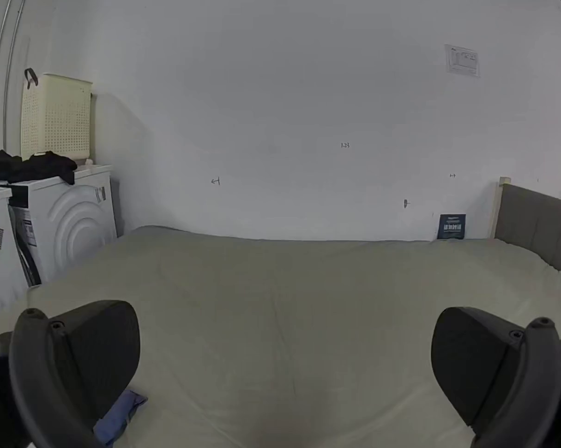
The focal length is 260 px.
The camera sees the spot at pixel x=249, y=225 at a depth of 1.34 meters.
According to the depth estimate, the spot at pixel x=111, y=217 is 1.25 meters from the camera.
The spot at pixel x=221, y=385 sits 0.47 meters from the camera.
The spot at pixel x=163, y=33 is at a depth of 1.07 meters.
